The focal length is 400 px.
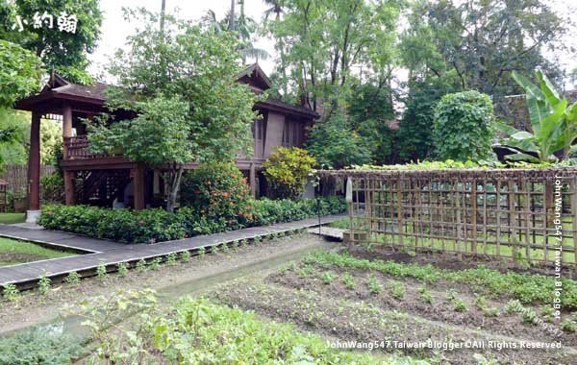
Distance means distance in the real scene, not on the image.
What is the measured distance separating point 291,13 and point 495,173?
52.2 ft

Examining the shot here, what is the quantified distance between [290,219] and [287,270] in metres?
8.28

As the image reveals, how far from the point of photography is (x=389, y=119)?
20656 millimetres

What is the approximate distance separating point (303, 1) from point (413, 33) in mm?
5711

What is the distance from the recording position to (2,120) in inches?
413

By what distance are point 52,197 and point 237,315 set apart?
53.3 ft

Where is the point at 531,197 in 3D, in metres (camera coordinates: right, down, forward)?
(4.95, 0.30, 8.09)

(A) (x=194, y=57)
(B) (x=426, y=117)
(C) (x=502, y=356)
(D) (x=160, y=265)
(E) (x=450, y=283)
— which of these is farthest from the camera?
(B) (x=426, y=117)

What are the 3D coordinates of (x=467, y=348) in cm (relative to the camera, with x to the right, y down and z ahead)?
(196, 182, 435)

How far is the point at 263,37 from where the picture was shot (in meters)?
23.3

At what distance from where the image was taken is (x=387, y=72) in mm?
20500

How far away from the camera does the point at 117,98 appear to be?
11102 millimetres

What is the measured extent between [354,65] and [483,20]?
20.9 feet

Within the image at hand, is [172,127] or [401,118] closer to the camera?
[172,127]

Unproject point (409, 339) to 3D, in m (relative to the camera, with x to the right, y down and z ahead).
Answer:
(1.38, 1.80, 4.54)

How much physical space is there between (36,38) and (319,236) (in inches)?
464

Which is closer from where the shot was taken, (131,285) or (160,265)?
(131,285)

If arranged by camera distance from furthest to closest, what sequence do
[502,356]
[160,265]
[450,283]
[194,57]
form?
[194,57] > [160,265] > [450,283] > [502,356]

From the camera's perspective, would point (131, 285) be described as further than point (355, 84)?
No

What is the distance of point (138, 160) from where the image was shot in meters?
10.9

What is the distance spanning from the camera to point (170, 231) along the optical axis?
11.2 m

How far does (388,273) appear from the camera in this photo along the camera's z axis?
7.59m

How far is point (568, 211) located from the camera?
8.44 m
